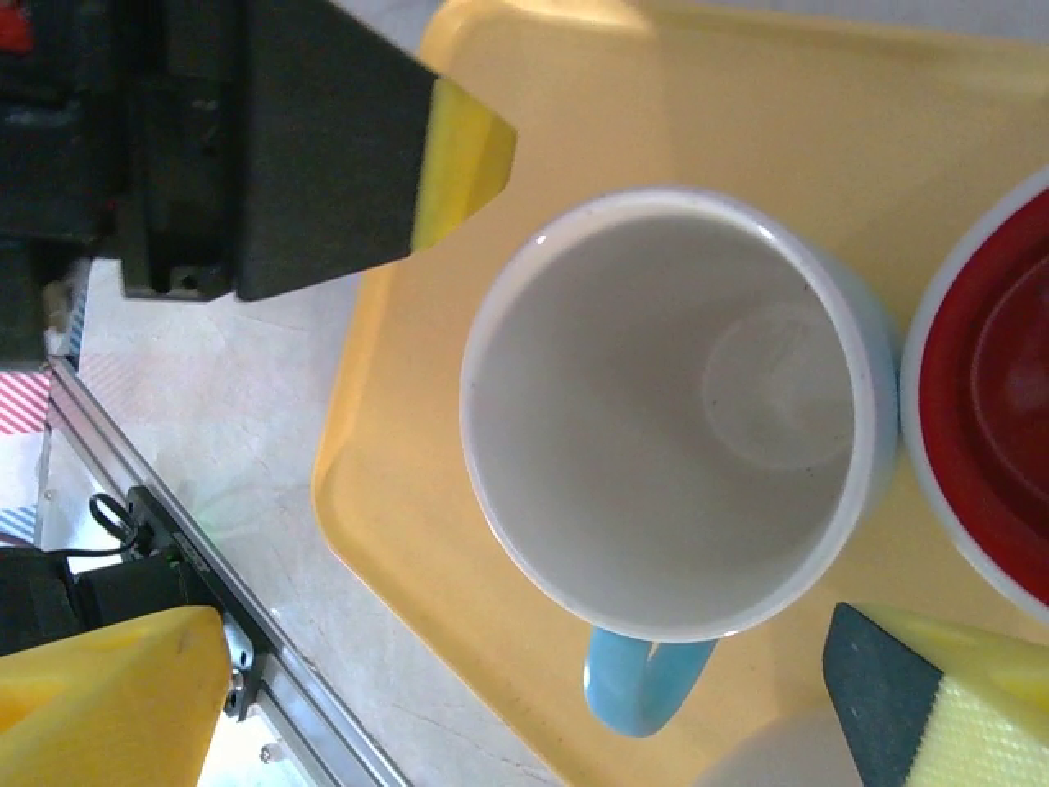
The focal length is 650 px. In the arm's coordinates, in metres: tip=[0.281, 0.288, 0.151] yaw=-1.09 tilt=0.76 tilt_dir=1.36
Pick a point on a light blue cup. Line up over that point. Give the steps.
Light blue cup: at (679, 389)
Where the gripper would land: (683, 556)
Offset right in the picture ≈ -0.026 m
Offset up in the picture ≈ 0.036 m
Picture right, in the arm's axes = (cos(yaw), sin(yaw)) = (cos(-1.09), sin(-1.09)) = (0.462, -0.887)
Picture up, in the arm's axes = (-sin(yaw), cos(yaw)) = (0.887, 0.462)
Move = offset right · picture right + offset up · picture up = -0.026 · (0.462, -0.887) + 0.036 · (0.887, 0.462) = (0.020, 0.040) m
Target = tip + move = (0.281, 0.288) + (0.020, 0.040) = (0.301, 0.328) m
Length of the move = √(0.020² + 0.040²) = 0.045 m
Lined up before moving (within 0.02 m)? 0.045 ≥ 0.02, so no
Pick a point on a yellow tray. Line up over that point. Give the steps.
Yellow tray: at (876, 138)
Where the gripper would land: (683, 556)
Offset right in the picture ≈ 0.028 m
Offset up in the picture ≈ 0.106 m
Picture right, in the arm's axes = (cos(yaw), sin(yaw)) = (cos(-1.09), sin(-1.09)) = (0.462, -0.887)
Picture up, in the arm's axes = (-sin(yaw), cos(yaw)) = (0.887, 0.462)
Move = offset right · picture right + offset up · picture up = 0.028 · (0.462, -0.887) + 0.106 · (0.887, 0.462) = (0.107, 0.024) m
Target = tip + move = (0.281, 0.288) + (0.107, 0.024) = (0.388, 0.312) m
Length of the move = √(0.107² + 0.024²) = 0.110 m
Lined up before moving (within 0.02 m)? 0.110 ≥ 0.02, so no
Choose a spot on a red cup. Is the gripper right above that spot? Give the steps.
Red cup: at (974, 376)
Where the gripper would land: (683, 556)
Offset right in the picture ≈ 0.049 m
Offset up in the picture ≈ 0.039 m
Picture right, in the arm's axes = (cos(yaw), sin(yaw)) = (cos(-1.09), sin(-1.09)) = (0.462, -0.887)
Picture up, in the arm's axes = (-sin(yaw), cos(yaw)) = (0.887, 0.462)
Move = offset right · picture right + offset up · picture up = 0.049 · (0.462, -0.887) + 0.039 · (0.887, 0.462) = (0.057, -0.025) m
Target = tip + move = (0.281, 0.288) + (0.057, -0.025) = (0.338, 0.263) m
Length of the move = √(0.057² + (-0.025)²) = 0.062 m
Lined up (within 0.02 m)? 0.062 ≥ 0.02, so no
